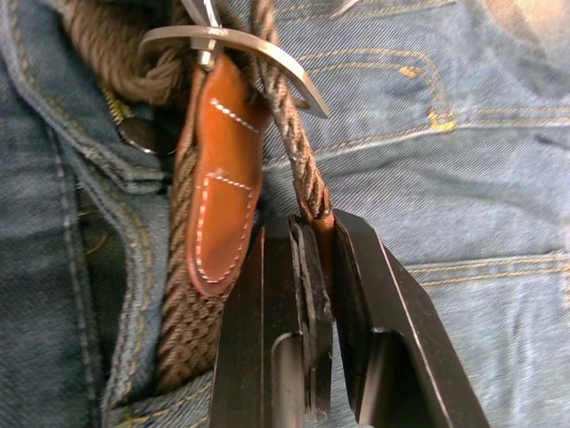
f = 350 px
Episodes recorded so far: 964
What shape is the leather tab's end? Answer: The end of the leather tab is rounded.
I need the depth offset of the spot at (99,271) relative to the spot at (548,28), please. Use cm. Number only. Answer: -18.4
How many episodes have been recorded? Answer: 964 episodes
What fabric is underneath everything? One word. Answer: Denim
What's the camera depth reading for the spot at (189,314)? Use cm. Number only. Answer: 8.8
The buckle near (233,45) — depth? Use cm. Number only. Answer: 8.1
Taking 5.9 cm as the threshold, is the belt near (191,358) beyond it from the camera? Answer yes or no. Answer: Yes
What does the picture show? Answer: Dark gripper jaws are holding part of a brown braided belt with a leather tab and metal buckle, on top of blue jeans.
